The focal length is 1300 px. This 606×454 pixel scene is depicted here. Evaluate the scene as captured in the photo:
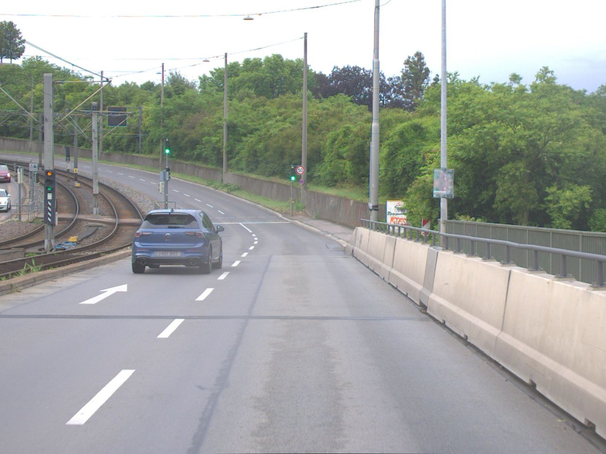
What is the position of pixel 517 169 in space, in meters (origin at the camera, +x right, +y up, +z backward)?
(7.56, 2.01, -45.71)

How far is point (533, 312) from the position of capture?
11572 millimetres

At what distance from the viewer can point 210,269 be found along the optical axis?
92.4 feet

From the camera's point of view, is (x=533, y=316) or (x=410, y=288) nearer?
(x=533, y=316)

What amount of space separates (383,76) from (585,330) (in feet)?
169

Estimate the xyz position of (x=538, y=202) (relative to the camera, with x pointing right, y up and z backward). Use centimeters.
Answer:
(783, 80, -4321)

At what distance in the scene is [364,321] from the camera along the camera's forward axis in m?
17.1

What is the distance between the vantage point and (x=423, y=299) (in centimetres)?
2076

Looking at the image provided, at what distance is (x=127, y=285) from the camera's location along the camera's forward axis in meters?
23.8

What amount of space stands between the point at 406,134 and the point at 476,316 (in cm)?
4805

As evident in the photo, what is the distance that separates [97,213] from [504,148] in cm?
3787

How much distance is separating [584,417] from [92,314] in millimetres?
9746

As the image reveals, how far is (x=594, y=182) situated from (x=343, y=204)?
3214 cm

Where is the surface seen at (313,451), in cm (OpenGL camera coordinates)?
(6, -137, -795)

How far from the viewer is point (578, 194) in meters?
42.3

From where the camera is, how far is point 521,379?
1155cm

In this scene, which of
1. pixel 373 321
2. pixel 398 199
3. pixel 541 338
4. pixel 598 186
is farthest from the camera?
pixel 398 199

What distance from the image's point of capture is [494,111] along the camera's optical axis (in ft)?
143

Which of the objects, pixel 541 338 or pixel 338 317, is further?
pixel 338 317

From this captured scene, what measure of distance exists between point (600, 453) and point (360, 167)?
6725 cm

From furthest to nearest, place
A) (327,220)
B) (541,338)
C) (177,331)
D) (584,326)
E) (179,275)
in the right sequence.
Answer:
(327,220) > (179,275) > (177,331) > (541,338) > (584,326)

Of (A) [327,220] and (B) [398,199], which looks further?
(A) [327,220]

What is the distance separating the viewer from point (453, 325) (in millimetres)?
16395
